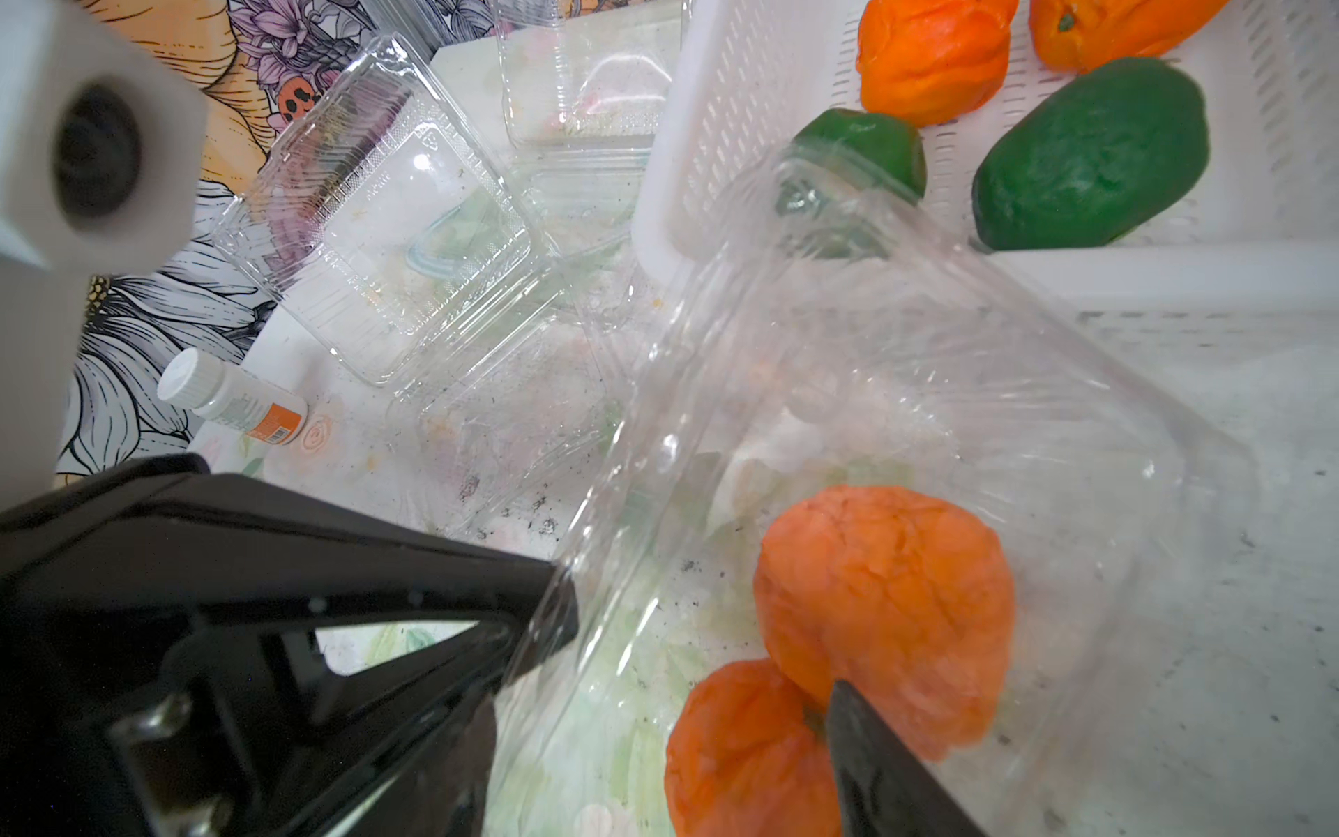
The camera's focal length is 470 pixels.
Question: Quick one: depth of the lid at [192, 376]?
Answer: ~33.0 cm

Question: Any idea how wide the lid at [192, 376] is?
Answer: ~4.1 cm

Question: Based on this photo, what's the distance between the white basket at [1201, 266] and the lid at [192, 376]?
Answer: ~50.8 cm

